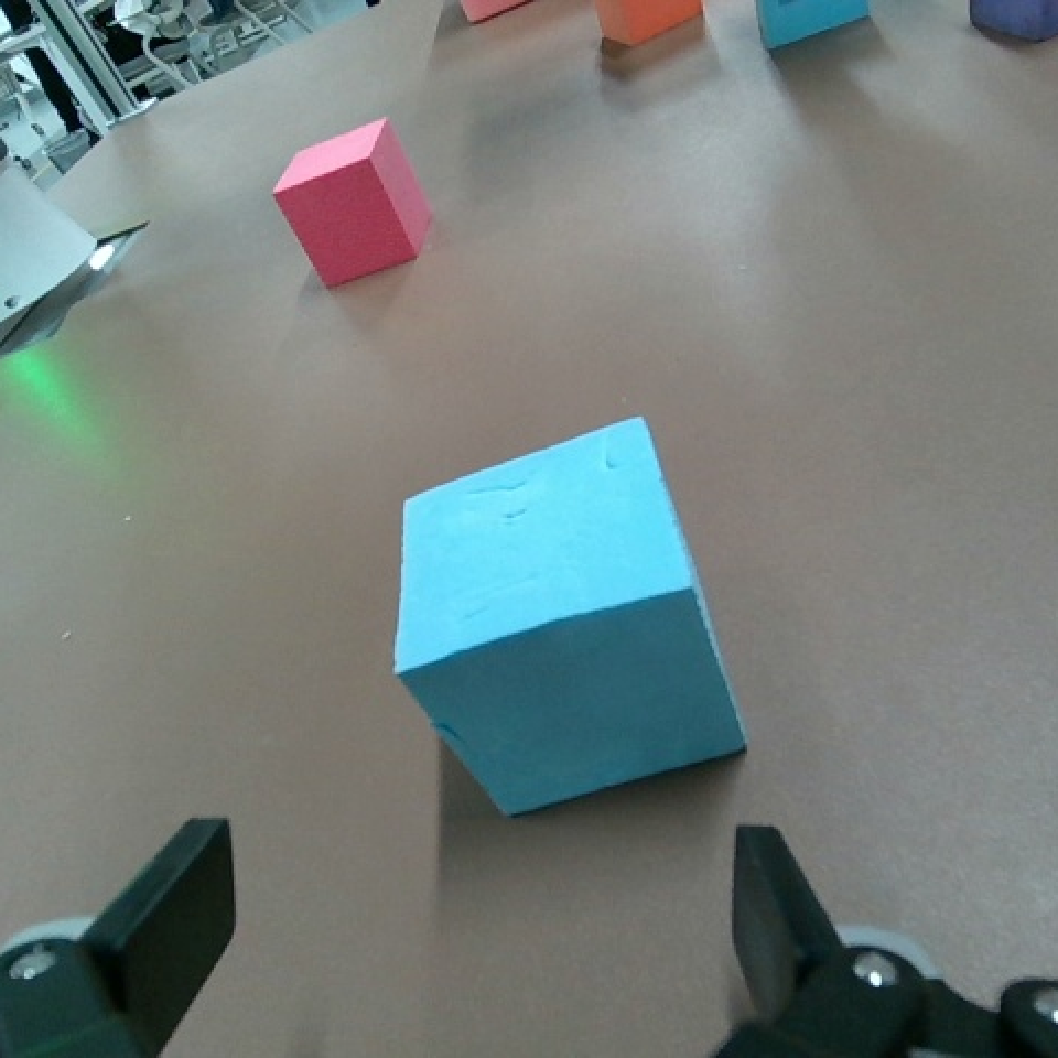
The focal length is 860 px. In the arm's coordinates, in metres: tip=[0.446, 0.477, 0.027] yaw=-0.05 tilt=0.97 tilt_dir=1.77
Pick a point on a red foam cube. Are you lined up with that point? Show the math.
Red foam cube: at (349, 197)
Where the gripper would land if it went straight down: (553, 913)
Offset right in the image ≈ -0.091 m
Offset up in the image ≈ 0.374 m
Image right, in the arm's axes = (cos(yaw), sin(yaw)) = (cos(-0.05), sin(-0.05)) = (0.999, -0.050)
Image up, in the arm's axes = (-sin(yaw), cos(yaw)) = (0.050, 0.999)
Move = offset right · image right + offset up · image up = -0.091 · (0.999, -0.050) + 0.374 · (0.050, 0.999) = (-0.072, 0.378) m
Target = tip + move = (0.446, 0.477) + (-0.072, 0.378) = (0.374, 0.855) m
Length of the move = √((-0.072)² + 0.378²) = 0.385 m
Lined up (within 0.02 m)? 0.385 ≥ 0.02, so no
